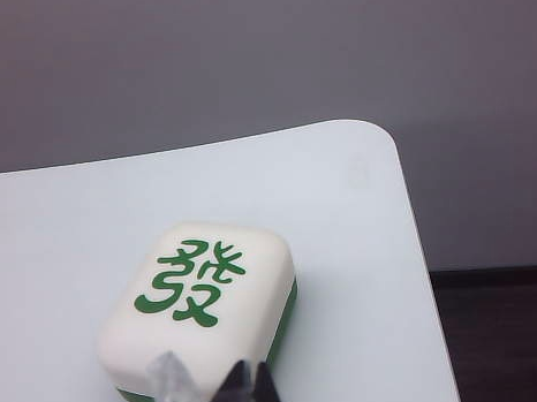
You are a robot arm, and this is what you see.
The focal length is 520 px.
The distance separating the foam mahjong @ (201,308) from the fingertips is 18 cm.
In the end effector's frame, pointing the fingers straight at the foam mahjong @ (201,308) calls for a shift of 4 cm left and 12 cm down.
